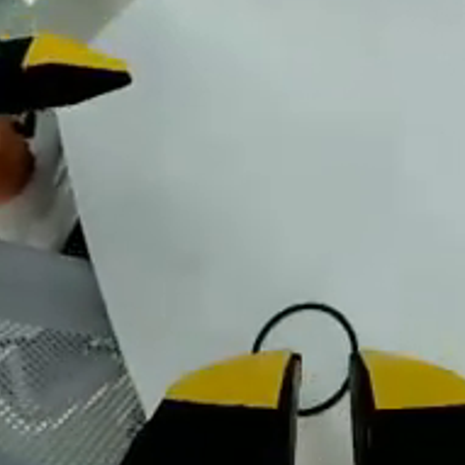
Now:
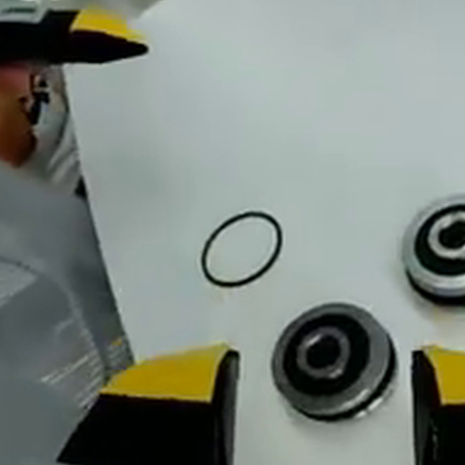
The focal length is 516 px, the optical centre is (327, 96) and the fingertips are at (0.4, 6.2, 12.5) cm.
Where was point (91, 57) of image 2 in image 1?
[57, 96]
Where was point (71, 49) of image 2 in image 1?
[31, 90]
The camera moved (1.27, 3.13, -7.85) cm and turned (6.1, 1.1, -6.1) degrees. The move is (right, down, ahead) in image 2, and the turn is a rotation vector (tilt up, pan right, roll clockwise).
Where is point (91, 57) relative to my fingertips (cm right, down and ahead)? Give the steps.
Match in image 1: (57, 96)
Lens distortion: large, but it mostly cancels out here
Corrected for the turn = (57, 96) rotated by (-6.1, -1.1, 6.1) degrees = (42, 122)
Disparity in y = 122 − 57 = 65 px
Pixels from centre = 122 − 96 = 26 px
Depth = (focal length × move down − pixels from centre × move ahead) / disparity = (516 × 3.13 − 26 × (-7.85)) / 65 = (1615.08 − (-204.1)) / 65 = 1819.18 / 65 = 28.0 cm
Right of the camera ≈ -13.8 cm
Down from the camera ≈ -2.3 cm
Offset = (right, down, depth) − fingertips = (-13.8, -2.3, 28.0) − (0.4, 6.2, 12.5) = (-14.2, -8.5, 15.5) cm
Between the fingers? no
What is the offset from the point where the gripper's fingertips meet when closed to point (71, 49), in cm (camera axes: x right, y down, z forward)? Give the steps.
Match in image 1: (31, 90)
Lens distortion: large, but it mostly cancels out here
Corrected for the turn = (31, 90) rotated by (-6.1, -1.1, 6.1) degrees = (17, 113)
Disparity in y = 113 − 49 = 64 px
Pixels from centre = 113 − 96 = 17 px
Depth = (focal length × move down − pixels from centre × move ahead) / disparity = (516 × 3.13 − 17 × (-7.85)) / 64 = (1615.08 − (-133.45)) / 64 = 1748.53 / 64 = 27.3 cm
Right of the camera ≈ -14.8 cm
Down from the camera ≈ -2.7 cm
Offset = (right, down, depth) − fingertips = (-14.8, -2.7, 27.3) − (0.4, 6.2, 12.5) = (-15.2, -8.9, 14.8) cm
Between the fingers? no
